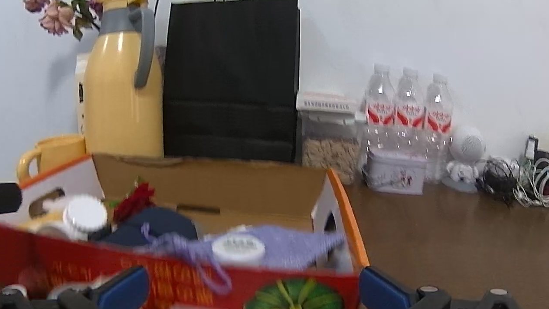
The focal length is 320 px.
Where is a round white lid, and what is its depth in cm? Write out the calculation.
Location: (240, 248)
Opposite edges: (211, 247), (265, 249)
Size in pixels = √((265 − 211)² + (249 − 247)²) = 54 px
Actual size ≈ 4.1 cm
Depth = focal length × actual size ÷ size in pixels = 320 × 4.1 ÷ 54 = 24.3 cm
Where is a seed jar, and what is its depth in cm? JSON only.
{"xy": [326, 139], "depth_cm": 54.0}
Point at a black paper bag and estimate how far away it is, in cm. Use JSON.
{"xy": [231, 79], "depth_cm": 55.7}
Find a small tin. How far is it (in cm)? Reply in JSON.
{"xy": [396, 172], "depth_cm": 52.1}
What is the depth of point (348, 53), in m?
0.60
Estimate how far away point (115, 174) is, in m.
0.42
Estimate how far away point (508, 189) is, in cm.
52.0
